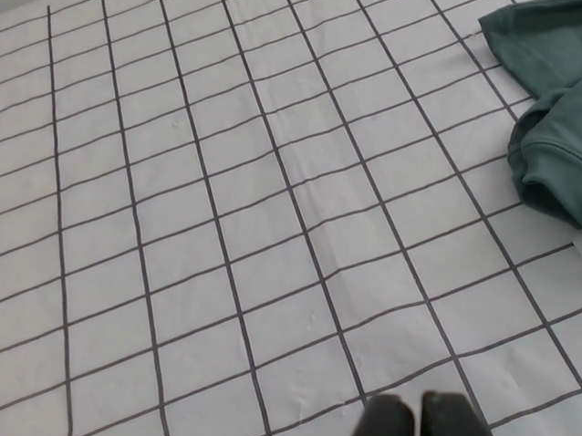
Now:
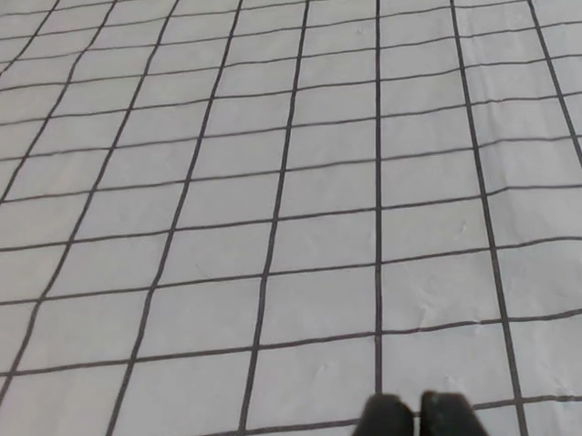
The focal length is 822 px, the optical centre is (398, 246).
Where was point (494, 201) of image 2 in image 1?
[331, 284]
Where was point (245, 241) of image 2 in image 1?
[135, 375]
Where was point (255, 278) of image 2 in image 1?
[154, 411]
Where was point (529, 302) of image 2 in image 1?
[378, 374]
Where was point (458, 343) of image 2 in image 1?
[331, 426]
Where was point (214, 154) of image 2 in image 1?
[81, 291]
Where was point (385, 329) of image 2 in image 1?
[273, 429]
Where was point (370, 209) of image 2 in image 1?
[233, 316]
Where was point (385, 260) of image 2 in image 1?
[257, 364]
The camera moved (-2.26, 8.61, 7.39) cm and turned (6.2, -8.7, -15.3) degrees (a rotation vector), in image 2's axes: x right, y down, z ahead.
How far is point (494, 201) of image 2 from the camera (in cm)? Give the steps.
Match in image 1: (331, 284)
Lens distortion: small
Corrected for the turn = (331, 284) rotated by (-6.2, 8.7, 15.3) degrees = (435, 370)
Parallax in y = 370 - 201 = 169 px
Pixels from centre = 370 - 246 = 124 px
Depth = (focal length × move down - pixels from centre × move ahead) / parallax = (822 × 8.61 - 124 × 7.39) / 169 = (7077.42 - 916.36) / 169 = 6161.06 / 169 = 36.5 cm
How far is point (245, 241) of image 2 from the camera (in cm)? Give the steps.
Match in image 1: (135, 375)
Lens distortion: small
Corrected for the turn = (135, 375) rotated by (-6.2, 8.7, 15.3) degrees = (227, 403)
Parallax in y = 403 - 241 = 162 px
Pixels from centre = 403 - 246 = 157 px
Depth = (focal length × move down - pixels from centre × move ahead) / parallax = (822 × 8.61 - 157 × 7.39) / 162 = (7077.42 - 1160.23) / 162 = 5917.19 / 162 = 36.5 cm
